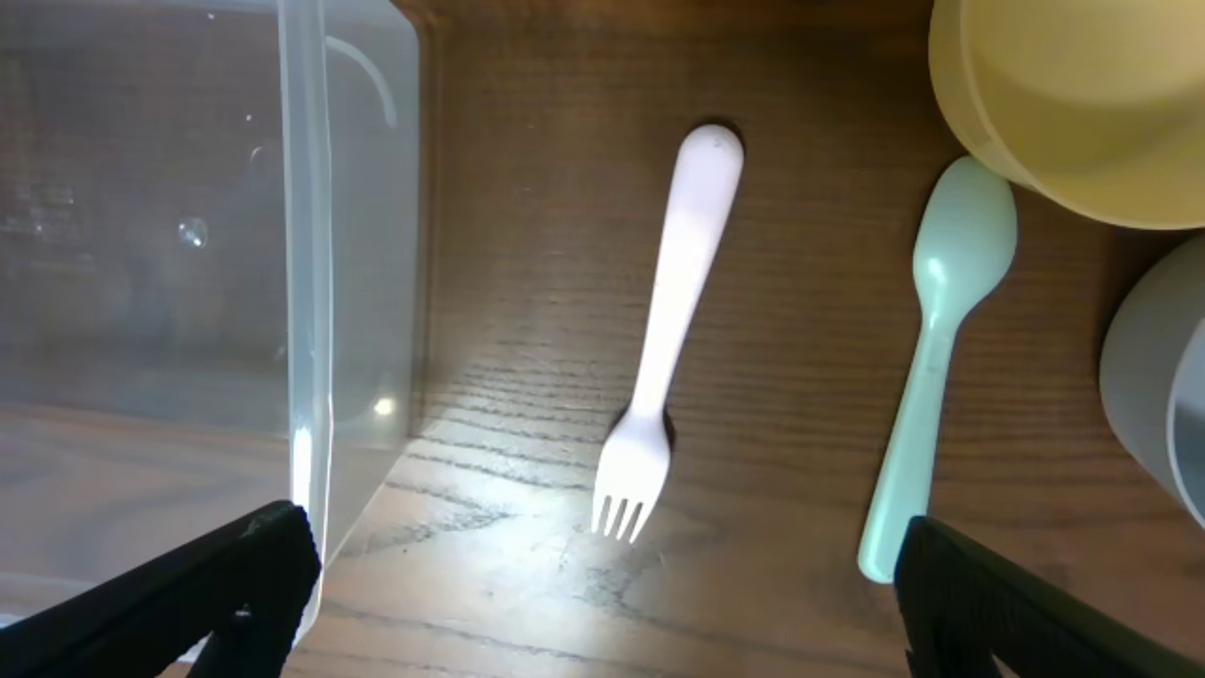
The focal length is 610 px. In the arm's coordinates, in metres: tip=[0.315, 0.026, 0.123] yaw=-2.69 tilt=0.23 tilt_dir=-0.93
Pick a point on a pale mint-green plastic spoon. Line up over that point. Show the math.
Pale mint-green plastic spoon: at (936, 358)
Where the gripper would land: (615, 359)
Offset right in the image ≈ 0.114 m
Offset up in the image ≈ 0.003 m
Image right, in the arm's axes = (cos(yaw), sin(yaw)) = (cos(-2.69), sin(-2.69)) = (-0.900, -0.436)
Image up, in the arm's axes = (-sin(yaw), cos(yaw)) = (0.436, -0.900)
Move = offset right · image right + offset up · image up = 0.114 · (-0.900, -0.436) + 0.003 · (0.436, -0.900) = (-0.101, -0.052) m
Target = tip + move = (0.315, 0.026) + (-0.101, -0.052) = (0.214, -0.026) m
Distance to move = √((-0.101)² + (-0.052)²) = 0.114 m
Lined up already (within 0.02 m)? 0.114 ≥ 0.02, so no
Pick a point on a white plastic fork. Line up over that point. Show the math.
White plastic fork: at (663, 322)
Where the gripper would land: (615, 359)
Offset right in the image ≈ 0.017 m
Offset up in the image ≈ 0.014 m
Image right, in the arm's axes = (cos(yaw), sin(yaw)) = (cos(-2.69), sin(-2.69)) = (-0.900, -0.436)
Image up, in the arm's axes = (-sin(yaw), cos(yaw)) = (0.436, -0.900)
Move = offset right · image right + offset up · image up = 0.017 · (-0.900, -0.436) + 0.014 · (0.436, -0.900) = (-0.009, -0.020) m
Target = tip + move = (0.315, 0.026) + (-0.009, -0.020) = (0.306, 0.006) m
Distance to move = √((-0.009)² + (-0.020)²) = 0.022 m
Lined up already (within 0.02 m)? 0.022 ≥ 0.02, so no
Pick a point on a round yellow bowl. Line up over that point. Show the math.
Round yellow bowl: at (1074, 95)
Where the gripper would land: (615, 359)
Offset right in the image ≈ 0.149 m
Offset up in the image ≈ 0.091 m
Image right, in the arm's axes = (cos(yaw), sin(yaw)) = (cos(-2.69), sin(-2.69)) = (-0.900, -0.436)
Image up, in the arm's axes = (-sin(yaw), cos(yaw)) = (0.436, -0.900)
Move = offset right · image right + offset up · image up = 0.149 · (-0.900, -0.436) + 0.091 · (0.436, -0.900) = (-0.094, -0.147) m
Target = tip + move = (0.315, 0.026) + (-0.094, -0.147) = (0.221, -0.121) m
Distance to move = √((-0.094)² + (-0.147)²) = 0.174 m
Lined up already (within 0.02 m)? 0.174 ≥ 0.02, so no
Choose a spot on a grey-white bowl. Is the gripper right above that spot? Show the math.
Grey-white bowl: at (1164, 407)
Where the gripper would land: (615, 359)
Offset right in the image ≈ 0.158 m
Offset up in the image ≈ -0.001 m
Image right, in the arm's axes = (cos(yaw), sin(yaw)) = (cos(-2.69), sin(-2.69)) = (-0.900, -0.436)
Image up, in the arm's axes = (-sin(yaw), cos(yaw)) = (0.436, -0.900)
Move = offset right · image right + offset up · image up = 0.158 · (-0.900, -0.436) + (-0.001) · (0.436, -0.900) = (-0.143, -0.068) m
Target = tip + move = (0.315, 0.026) + (-0.143, -0.068) = (0.172, -0.042) m
Distance to move = √((-0.143)² + (-0.068)²) = 0.158 m
Lined up (within 0.02 m)? 0.158 ≥ 0.02, so no
